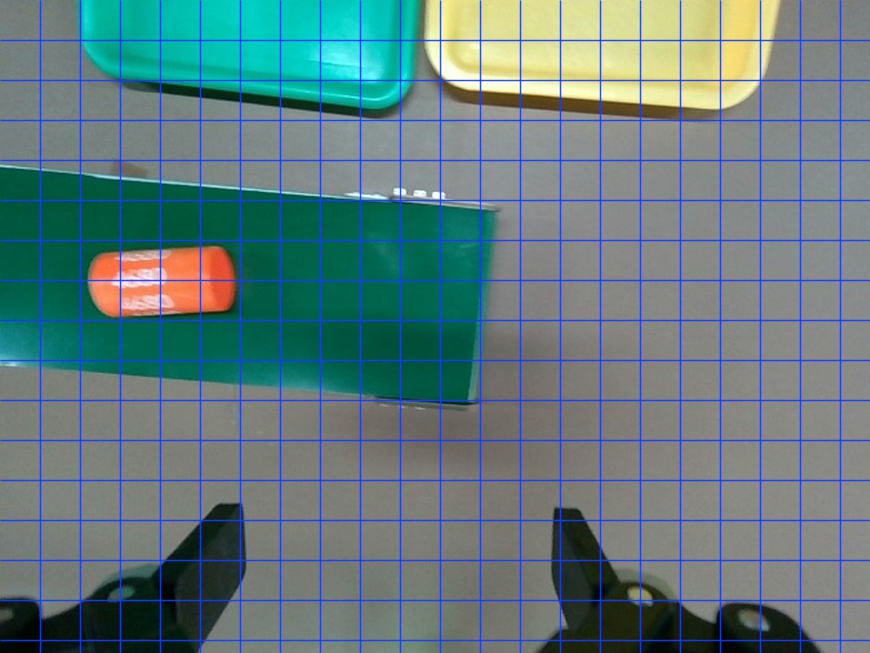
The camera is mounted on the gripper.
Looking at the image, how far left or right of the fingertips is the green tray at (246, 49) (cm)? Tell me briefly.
Approximately 14.0 centimetres to the left.
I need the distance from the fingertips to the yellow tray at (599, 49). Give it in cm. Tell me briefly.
About 41.1 centimetres straight-line.
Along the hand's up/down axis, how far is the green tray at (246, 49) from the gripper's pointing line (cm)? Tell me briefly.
Approximately 25.2 centimetres up.
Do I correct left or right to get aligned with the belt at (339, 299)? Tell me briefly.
left
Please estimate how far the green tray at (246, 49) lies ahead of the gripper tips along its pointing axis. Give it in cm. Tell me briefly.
Looks like 28.7 centimetres.
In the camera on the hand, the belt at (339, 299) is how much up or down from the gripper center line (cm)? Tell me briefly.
Jog 5.4 centimetres up.
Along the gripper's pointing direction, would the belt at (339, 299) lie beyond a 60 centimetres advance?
No
